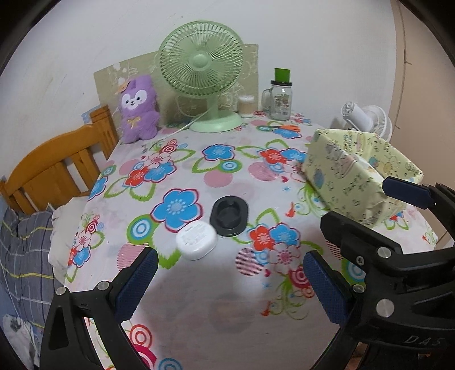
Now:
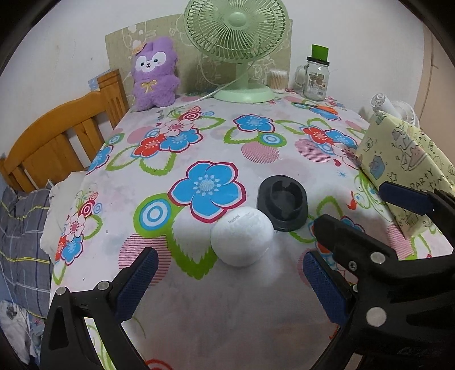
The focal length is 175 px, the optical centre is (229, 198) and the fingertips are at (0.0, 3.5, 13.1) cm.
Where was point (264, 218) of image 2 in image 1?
[209, 228]
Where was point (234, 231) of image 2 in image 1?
[188, 237]
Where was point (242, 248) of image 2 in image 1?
[193, 248]
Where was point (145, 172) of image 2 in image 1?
[133, 198]
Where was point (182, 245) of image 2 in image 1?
[158, 248]
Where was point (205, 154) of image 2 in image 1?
[177, 183]
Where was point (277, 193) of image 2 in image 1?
[225, 209]
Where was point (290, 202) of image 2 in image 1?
[236, 215]
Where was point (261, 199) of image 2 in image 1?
[213, 214]
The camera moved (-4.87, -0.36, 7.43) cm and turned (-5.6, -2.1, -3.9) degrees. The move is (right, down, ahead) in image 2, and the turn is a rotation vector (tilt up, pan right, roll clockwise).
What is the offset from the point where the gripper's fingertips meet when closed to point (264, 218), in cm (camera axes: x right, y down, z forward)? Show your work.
In image 1: (209, 228)
Lens distortion: small
Corrected for the turn = (209, 228) rotated by (5.6, 2.1, 3.9) degrees = (214, 209)
Parallax in x = 214 - 264 = -50 px
Pixels from centre = 214 - 229 = -15 px
Depth = (focal length × move right - pixels from centre × move ahead) / parallax = (175 × (-4.87) - (-15) × 7.43) / (-50) = (-852.25 - (-111.45)) / (-50) = -740.8 / (-50) = 14.8 cm
Right of the camera = (x - centre x) × depth / focal length = (264 - 229) × 14.8 / 175 = 3.0 cm
Down from the camera = (y - centre y) × depth / focal length = (218 - 198) × 14.8 / 175 = 1.7 cm
Offset = (right, down, depth) - fingertips = (3.0, 1.7, 14.8) - (0.0, 3.5, 13.1) = (3.0, -1.8, 1.7) cm
Between the fingers? no
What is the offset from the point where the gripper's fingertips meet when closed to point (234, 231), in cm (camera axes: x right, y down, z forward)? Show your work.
In image 1: (188, 237)
Lens distortion: small
Corrected for the turn = (188, 237) rotated by (5.6, 2.1, 3.9) degrees = (193, 217)
Parallax in x = 193 - 234 = -41 px
Pixels from centre = 193 - 229 = -36 px
Depth = (focal length × move right - pixels from centre × move ahead) / parallax = (175 × (-4.87) - (-36) × 7.43) / (-41) = (-852.25 - (-267.48)) / (-41) = -584.77 / (-41) = 14.3 cm
Right of the camera = (x - centre x) × depth / focal length = (234 - 229) × 14.3 / 175 = 0.4 cm
Down from the camera = (y - centre y) × depth / focal length = (231 - 198) × 14.3 / 175 = 2.7 cm
Offset = (right, down, depth) - fingertips = (0.4, 2.7, 14.3) - (0.0, 3.5, 13.1) = (0.4, -0.8, 1.2) cm
Between the fingers? maybe
